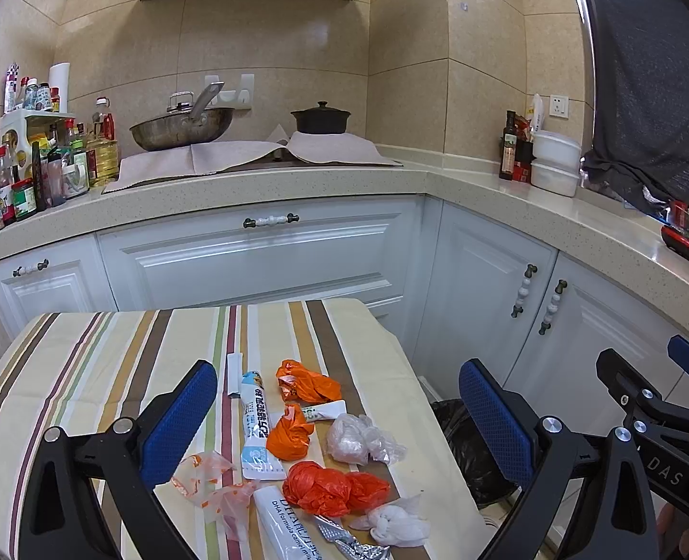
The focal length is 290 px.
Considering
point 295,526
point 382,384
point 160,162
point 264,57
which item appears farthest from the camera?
point 264,57

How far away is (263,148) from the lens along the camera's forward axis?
591mm

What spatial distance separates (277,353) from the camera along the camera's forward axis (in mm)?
414

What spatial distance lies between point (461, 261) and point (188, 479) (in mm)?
701

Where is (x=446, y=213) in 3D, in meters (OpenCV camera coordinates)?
(0.260, -0.171, 0.711)

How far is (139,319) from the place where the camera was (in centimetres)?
45.2

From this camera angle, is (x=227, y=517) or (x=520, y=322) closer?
(x=227, y=517)

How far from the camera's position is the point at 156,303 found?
0.573m

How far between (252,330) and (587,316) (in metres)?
0.593

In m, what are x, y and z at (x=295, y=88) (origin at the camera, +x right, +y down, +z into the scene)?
(-0.189, -0.754, 0.975)

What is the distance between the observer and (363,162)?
670 millimetres

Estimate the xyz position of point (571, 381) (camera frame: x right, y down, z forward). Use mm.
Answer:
(452, 201, 431)

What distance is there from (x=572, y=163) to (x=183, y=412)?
105.3 centimetres

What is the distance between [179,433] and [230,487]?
7.32 inches

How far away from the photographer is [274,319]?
1.598 feet

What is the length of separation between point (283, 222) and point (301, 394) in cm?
38.7

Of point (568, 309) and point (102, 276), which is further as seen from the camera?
point (102, 276)

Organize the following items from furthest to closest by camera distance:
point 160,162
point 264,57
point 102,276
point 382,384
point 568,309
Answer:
point 264,57 → point 160,162 → point 102,276 → point 568,309 → point 382,384

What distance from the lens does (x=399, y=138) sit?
975mm

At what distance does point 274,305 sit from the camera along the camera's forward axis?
52.7 centimetres

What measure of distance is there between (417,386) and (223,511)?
285 mm

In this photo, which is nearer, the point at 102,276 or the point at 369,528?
the point at 369,528

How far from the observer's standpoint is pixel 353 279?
0.786 metres
